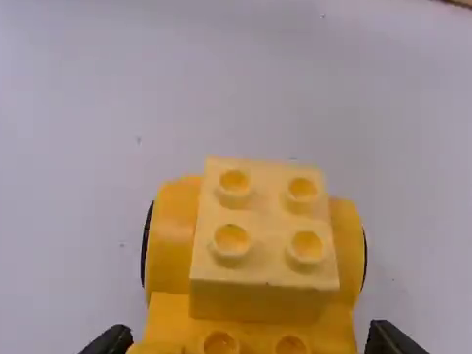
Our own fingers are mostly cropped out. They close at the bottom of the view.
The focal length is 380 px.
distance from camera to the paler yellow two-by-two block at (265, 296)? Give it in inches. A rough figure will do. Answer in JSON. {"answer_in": 3}
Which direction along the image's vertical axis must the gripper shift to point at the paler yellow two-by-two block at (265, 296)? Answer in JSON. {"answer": "up"}
